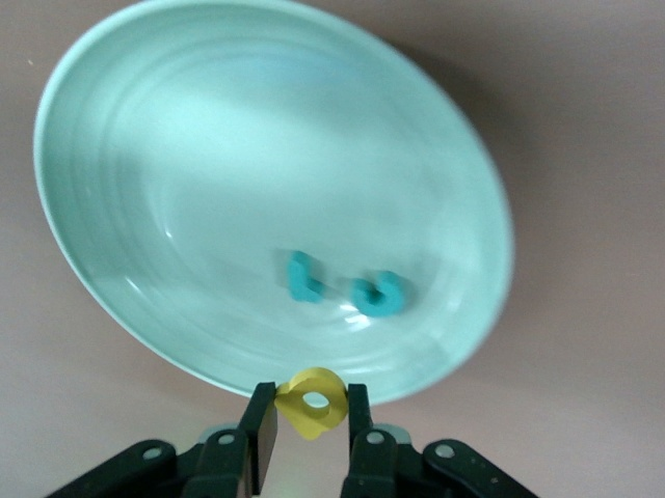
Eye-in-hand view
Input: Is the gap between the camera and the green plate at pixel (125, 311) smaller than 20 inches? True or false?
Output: True
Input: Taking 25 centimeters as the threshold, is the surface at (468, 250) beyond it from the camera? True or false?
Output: False
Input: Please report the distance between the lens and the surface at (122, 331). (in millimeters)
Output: 266 millimeters
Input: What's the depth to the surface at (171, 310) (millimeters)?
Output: 222 millimeters
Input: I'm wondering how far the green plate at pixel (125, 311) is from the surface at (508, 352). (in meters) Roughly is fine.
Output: 0.20 meters
